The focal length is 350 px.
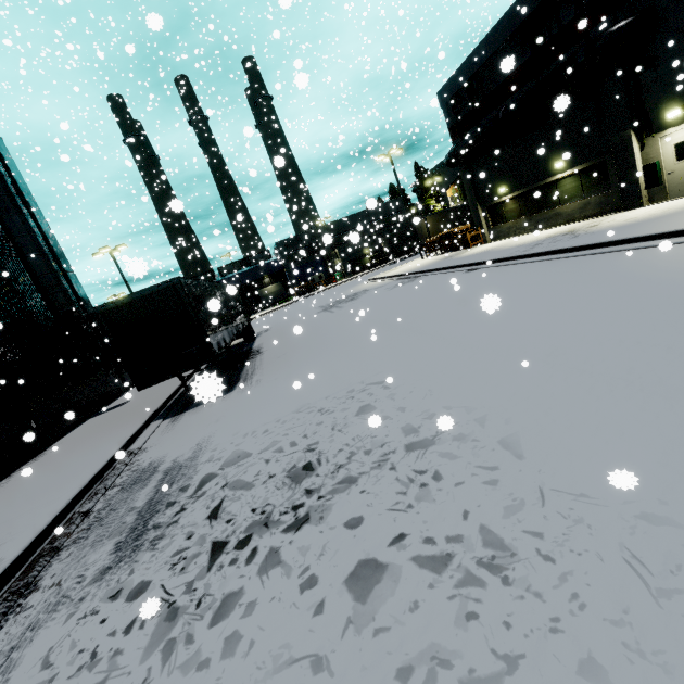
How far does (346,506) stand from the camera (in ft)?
12.9

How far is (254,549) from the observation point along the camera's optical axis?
12.6 ft

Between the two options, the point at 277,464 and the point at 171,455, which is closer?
the point at 277,464

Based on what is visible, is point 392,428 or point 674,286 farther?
point 674,286

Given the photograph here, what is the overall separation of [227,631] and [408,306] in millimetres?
12559

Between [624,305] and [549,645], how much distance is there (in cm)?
634

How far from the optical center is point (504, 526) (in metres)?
2.93

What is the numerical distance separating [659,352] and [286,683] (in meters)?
5.50

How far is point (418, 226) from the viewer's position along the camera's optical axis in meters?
39.3

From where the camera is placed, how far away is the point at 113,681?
293cm

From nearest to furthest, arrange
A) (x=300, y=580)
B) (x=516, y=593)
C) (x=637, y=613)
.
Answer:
(x=637, y=613) < (x=516, y=593) < (x=300, y=580)

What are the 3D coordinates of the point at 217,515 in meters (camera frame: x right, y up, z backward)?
(-1.71, -2.39, -4.79)

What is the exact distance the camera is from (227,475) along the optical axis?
5.85 meters

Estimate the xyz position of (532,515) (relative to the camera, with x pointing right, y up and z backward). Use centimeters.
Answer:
(163, -148, -294)

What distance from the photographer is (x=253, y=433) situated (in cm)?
720

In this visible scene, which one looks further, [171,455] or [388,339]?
[388,339]

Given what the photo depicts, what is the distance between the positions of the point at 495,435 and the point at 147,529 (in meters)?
5.10

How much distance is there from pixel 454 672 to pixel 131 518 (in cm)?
548

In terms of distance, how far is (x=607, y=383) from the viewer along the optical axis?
4.29m

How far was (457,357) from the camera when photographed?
275 inches

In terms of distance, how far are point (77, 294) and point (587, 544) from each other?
79.3ft

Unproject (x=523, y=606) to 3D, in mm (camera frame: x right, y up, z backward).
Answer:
(1222, -1775, -2312)

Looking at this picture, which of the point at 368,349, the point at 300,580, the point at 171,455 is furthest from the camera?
the point at 368,349
